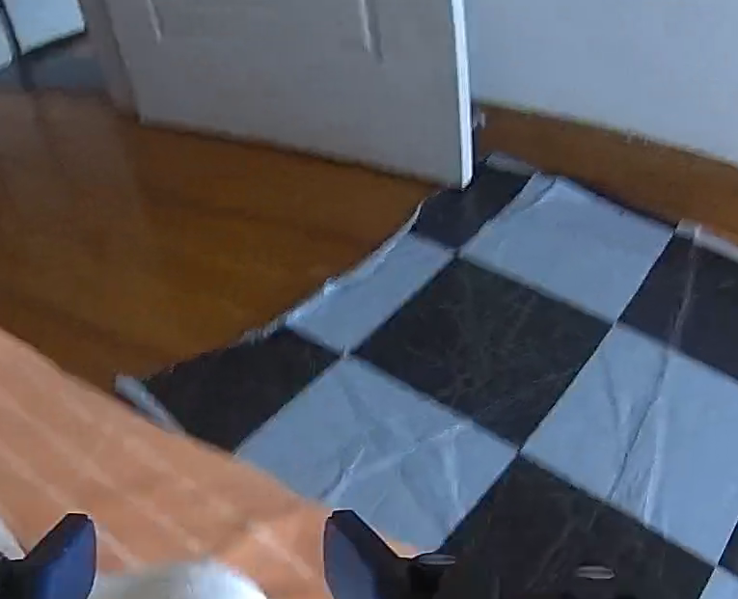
Operator: Need depth of the spot at pixel 433,51 from the camera. Use inches.
Robot: 43.1 inches
Operator: does the orange striped bed cover @ 62,400 sit further than 20 inches away from the lens
Answer yes or no.
Robot: No
Operator: What's the camera's distance to the spot at pixel 719,108 (inches)?
Robot: 39.6 inches
